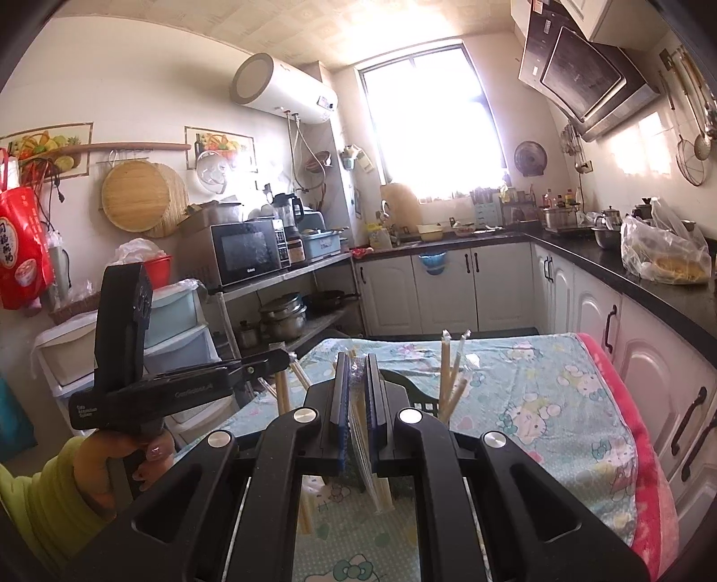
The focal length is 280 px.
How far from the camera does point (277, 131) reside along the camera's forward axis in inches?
72.91

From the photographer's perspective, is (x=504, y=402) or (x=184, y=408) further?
(x=504, y=402)

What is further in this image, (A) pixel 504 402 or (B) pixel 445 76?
(B) pixel 445 76

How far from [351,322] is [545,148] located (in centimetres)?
215.5

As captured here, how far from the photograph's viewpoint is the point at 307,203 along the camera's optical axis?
2.181 m

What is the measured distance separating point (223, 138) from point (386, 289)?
1.548 m

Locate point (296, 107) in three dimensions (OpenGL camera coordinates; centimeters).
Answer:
(-44.3, 138.3, -165.9)

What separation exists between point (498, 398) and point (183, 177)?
5.352 ft

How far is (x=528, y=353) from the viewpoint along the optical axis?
0.541m

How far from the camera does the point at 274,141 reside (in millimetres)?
1835

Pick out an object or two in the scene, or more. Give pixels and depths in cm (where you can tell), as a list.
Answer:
- metal shelf (287, 275): 135.5 cm
- pink blanket (641, 448)
- basket (421, 399): 31.4 cm

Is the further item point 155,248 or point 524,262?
point 524,262

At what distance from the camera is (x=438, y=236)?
206.3cm

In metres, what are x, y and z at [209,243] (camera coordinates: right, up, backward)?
(-0.602, 0.209, -1.002)

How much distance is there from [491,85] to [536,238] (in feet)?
5.269

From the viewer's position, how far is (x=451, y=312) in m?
1.820

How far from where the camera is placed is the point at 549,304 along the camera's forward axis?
1181mm

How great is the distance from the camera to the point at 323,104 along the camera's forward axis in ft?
5.889
